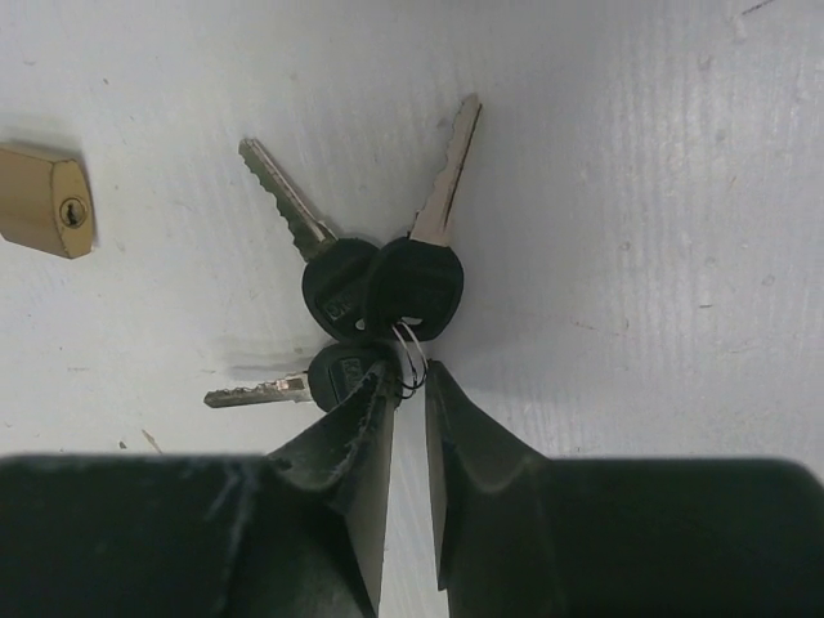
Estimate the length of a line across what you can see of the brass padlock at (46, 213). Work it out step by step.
Physical size ≈ 3.0 cm
Edge pixels: (46, 151), (46, 251)
Size in pixels = 251 - 151 = 100 px
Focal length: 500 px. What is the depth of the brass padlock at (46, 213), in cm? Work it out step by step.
Distance from the camera = focal length * physical size / size in pixels = 500 * 3.0 / 100 = 15.0 cm
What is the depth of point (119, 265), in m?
0.16
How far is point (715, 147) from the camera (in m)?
0.11
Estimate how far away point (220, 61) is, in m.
0.13
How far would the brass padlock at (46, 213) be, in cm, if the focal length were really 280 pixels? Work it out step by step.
Distance from the camera = focal length * physical size / size in pixels = 280 * 3.0 / 100 = 8.4 cm
